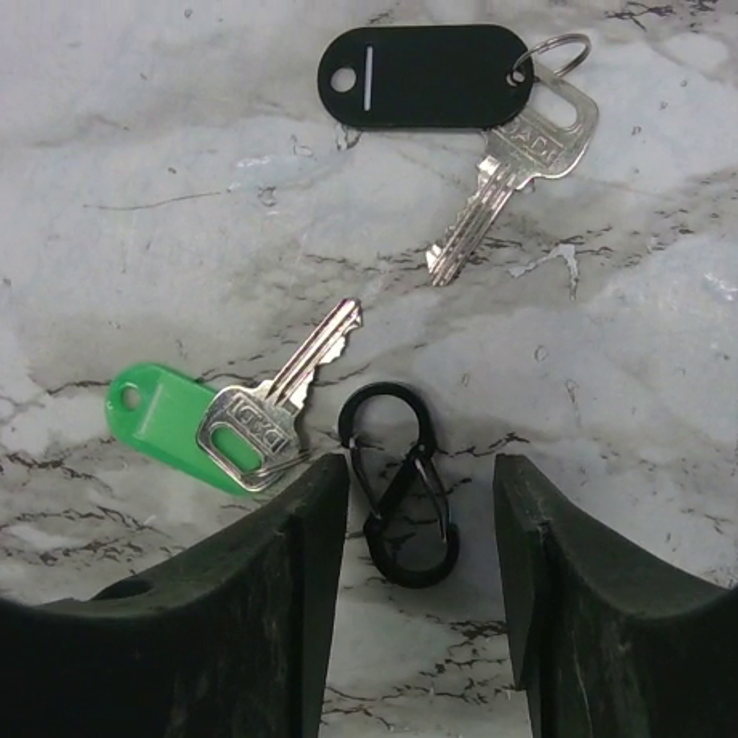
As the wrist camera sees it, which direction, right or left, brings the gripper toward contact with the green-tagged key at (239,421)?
Left
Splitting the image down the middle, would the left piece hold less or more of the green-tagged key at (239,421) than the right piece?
More
